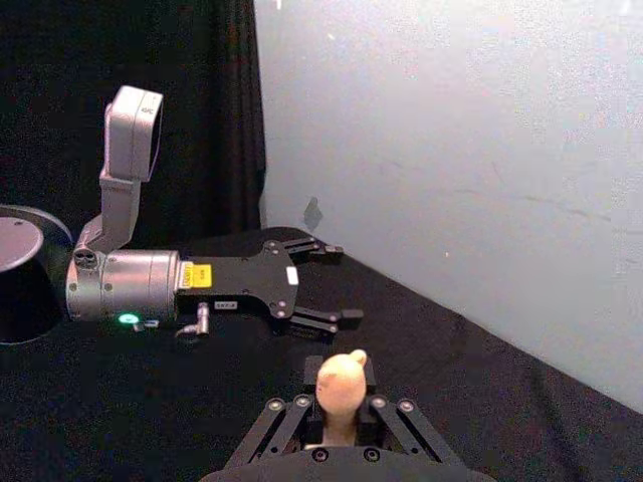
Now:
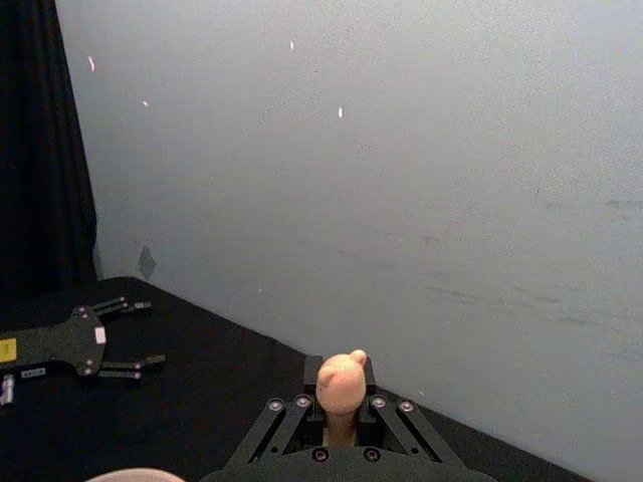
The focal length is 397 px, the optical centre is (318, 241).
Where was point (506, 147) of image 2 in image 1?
out of view
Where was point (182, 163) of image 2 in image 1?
[367, 103]
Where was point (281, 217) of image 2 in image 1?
[494, 165]
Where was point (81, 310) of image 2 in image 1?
[272, 245]
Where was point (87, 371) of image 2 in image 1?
[281, 313]
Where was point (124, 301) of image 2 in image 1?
[314, 242]
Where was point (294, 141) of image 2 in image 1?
[532, 61]
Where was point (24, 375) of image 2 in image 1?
[217, 305]
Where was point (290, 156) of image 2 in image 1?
[521, 83]
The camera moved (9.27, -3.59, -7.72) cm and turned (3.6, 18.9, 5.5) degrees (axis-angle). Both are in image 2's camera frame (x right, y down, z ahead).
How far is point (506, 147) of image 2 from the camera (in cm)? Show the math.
Same point in image 1: out of view, so can't triangulate
Depth by eye: about 39.3 cm
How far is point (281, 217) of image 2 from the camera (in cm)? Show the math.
Same point in image 1: (494, 165)
Lens distortion: small
With the camera's turn undone = (494, 165) rotated by (-3.6, -18.9, -5.5) degrees = (346, 187)
Parallax in x = 346 - 281 = 65 px
Pixels from centre = 346 - 318 = 28 px
Depth = (focal length * move right - pixels from centre * move ahead) / parallax = (397 * 9.27 - 28 * (-7.72)) / 65 = (3680.19 - (-216.16)) / 65 = 3896.35 / 65 = 59.9 cm
